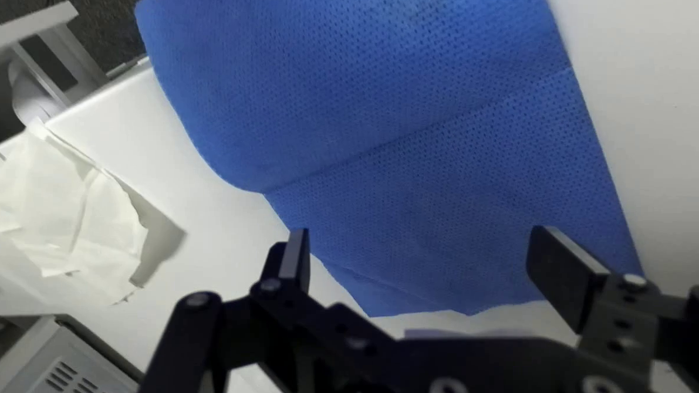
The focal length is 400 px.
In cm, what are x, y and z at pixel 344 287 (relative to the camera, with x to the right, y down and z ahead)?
(-0.5, 9.2, 40.8)

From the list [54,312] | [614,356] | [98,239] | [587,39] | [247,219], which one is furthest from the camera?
[54,312]

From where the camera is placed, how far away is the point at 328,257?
14.91 inches

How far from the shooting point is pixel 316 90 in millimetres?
249

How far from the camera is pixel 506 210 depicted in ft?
0.969

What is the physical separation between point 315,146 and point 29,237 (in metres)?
0.450

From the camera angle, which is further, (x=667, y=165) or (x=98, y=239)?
(x=98, y=239)

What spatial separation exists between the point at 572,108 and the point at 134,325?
67.2 cm

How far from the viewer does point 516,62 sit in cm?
21.7

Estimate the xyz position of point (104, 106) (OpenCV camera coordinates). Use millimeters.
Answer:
(-212, -78, 341)

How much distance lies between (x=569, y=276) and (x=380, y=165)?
175 millimetres

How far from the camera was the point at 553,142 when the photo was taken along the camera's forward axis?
0.252m

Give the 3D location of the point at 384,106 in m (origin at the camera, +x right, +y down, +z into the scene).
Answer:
(0.021, -0.055, 0.247)

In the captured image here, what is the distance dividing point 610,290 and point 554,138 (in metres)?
0.162

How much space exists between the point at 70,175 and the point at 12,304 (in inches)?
20.83

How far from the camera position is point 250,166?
0.304 metres

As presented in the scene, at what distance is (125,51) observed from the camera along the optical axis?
4.651 feet

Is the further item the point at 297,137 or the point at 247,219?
the point at 247,219

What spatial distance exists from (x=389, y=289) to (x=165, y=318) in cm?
37.9

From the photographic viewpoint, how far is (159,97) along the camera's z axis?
0.318m

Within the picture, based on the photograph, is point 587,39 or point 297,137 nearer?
point 587,39

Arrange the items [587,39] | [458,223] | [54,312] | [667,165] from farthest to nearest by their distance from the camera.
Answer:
1. [54,312]
2. [458,223]
3. [667,165]
4. [587,39]

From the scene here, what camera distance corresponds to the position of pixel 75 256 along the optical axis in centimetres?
50.8
